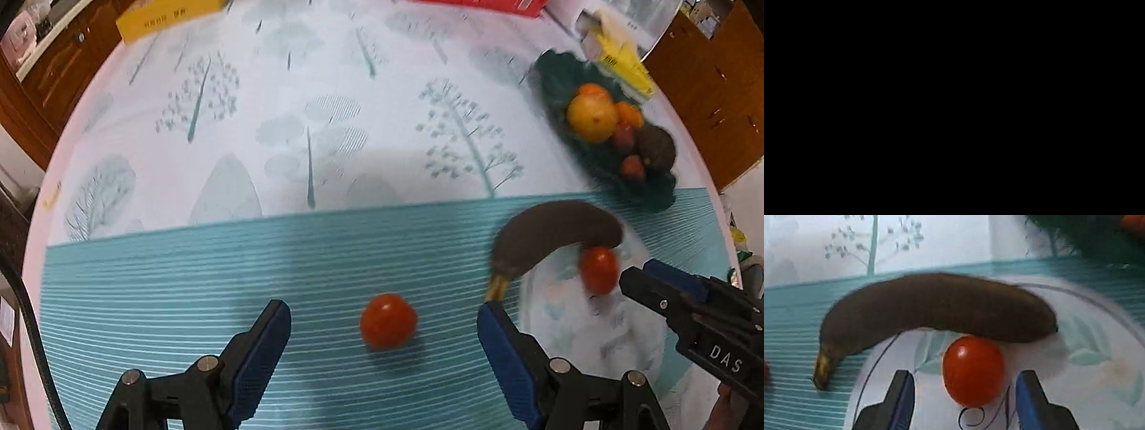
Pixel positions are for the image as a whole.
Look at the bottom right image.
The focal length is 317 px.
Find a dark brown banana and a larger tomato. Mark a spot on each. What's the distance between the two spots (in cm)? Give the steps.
Dark brown banana: pixel (938, 310), depth ≈ 16.7 cm
Larger tomato: pixel (974, 370), depth ≈ 15.3 cm
Offset across the image ≈ 3.5 cm
Depth offset = 16.7 - 15.3 = 1.4 cm
Distance = √(offset across the image² + depth offset²) = √(3.5² + 1.4²) = 3.8 cm
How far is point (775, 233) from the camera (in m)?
0.259
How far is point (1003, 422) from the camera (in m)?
0.163
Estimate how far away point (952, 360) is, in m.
0.157
